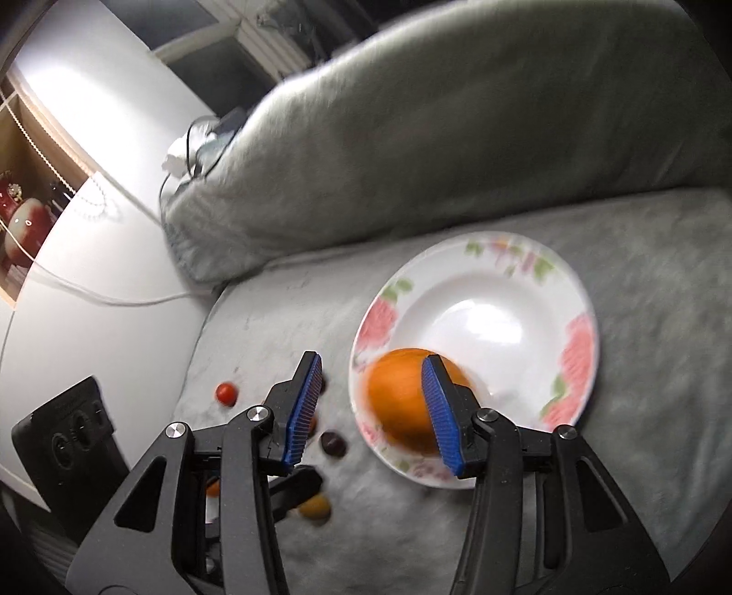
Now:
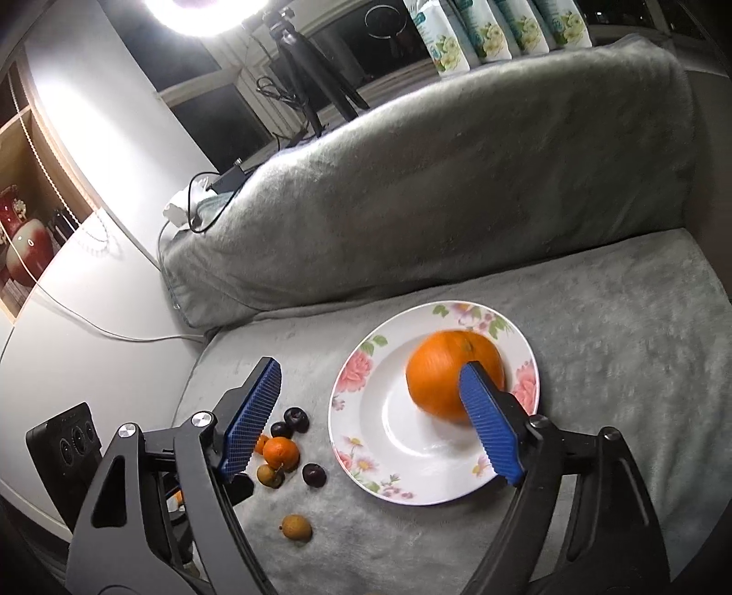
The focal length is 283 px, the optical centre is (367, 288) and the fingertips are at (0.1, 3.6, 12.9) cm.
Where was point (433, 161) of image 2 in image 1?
[467, 79]
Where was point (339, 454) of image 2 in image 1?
[363, 426]
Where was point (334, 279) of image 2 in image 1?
[352, 217]
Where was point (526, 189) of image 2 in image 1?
[571, 118]
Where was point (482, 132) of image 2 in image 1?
[524, 49]
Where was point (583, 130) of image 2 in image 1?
[630, 62]
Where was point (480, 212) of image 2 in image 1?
[520, 140]
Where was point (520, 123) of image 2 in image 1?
[565, 45]
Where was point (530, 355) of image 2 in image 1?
[587, 305]
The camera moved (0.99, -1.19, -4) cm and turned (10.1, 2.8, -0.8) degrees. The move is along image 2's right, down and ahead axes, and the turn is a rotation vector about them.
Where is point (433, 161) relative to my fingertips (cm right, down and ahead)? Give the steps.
Match in image 1: (467, 79)
Lens distortion: too large to triangulate
Estimated depth ≈ 22.1 cm
Right of the camera ≈ 5.7 cm
Down from the camera ≈ -11.0 cm
Offset = (right, down, depth) − fingertips = (5.7, -11.0, 22.1) − (0.1, 3.6, 12.9) = (5.6, -14.6, 9.2) cm
Would closing now pinch that exact spot? no
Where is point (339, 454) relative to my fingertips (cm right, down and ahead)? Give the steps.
Match in image 1: (363, 426)
Lens distortion: too large to triangulate
Estimated depth ≈ 20.4 cm
Right of the camera ≈ -2.3 cm
Down from the camera ≈ 13.7 cm
Offset = (right, down, depth) − fingertips = (-2.3, 13.7, 20.4) − (0.1, 3.6, 12.9) = (-2.4, 10.1, 7.5) cm
Would closing now pinch that exact spot? no
